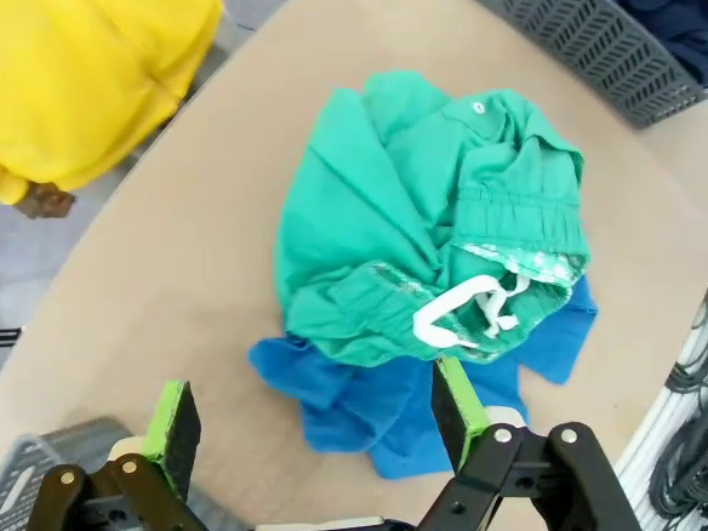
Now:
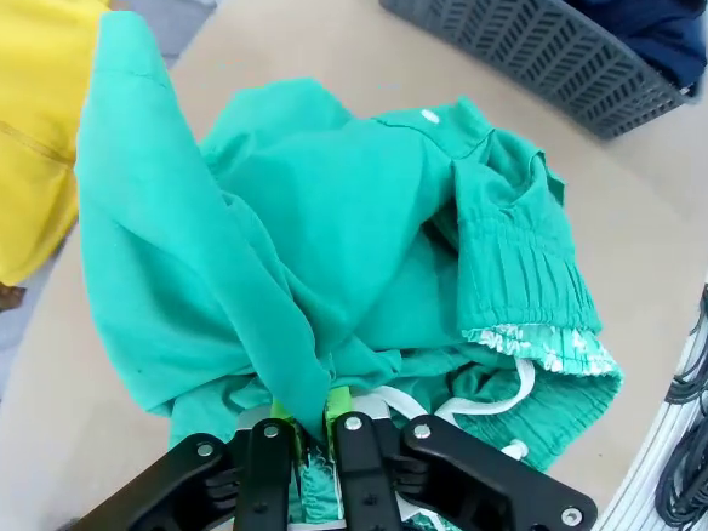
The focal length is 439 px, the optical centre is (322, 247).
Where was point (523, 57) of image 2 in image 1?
[577, 47]
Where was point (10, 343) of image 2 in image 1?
[26, 279]
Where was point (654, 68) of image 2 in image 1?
[684, 67]
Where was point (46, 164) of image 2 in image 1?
[139, 74]
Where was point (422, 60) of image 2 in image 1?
[493, 38]
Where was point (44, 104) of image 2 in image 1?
[151, 19]
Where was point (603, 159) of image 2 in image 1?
[633, 144]
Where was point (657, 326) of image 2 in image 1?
[670, 297]
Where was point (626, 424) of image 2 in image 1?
[638, 382]
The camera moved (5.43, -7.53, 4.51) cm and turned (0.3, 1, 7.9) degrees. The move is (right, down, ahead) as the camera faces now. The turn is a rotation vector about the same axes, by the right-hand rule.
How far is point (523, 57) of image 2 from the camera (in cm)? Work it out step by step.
Match in image 1: (577, 47)
Lens distortion: too large to triangulate
Estimated depth ≈ 33.5 cm
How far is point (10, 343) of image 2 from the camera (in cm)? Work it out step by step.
Match in image 1: (26, 279)
Lens distortion: too large to triangulate
Estimated depth ≈ 122.4 cm
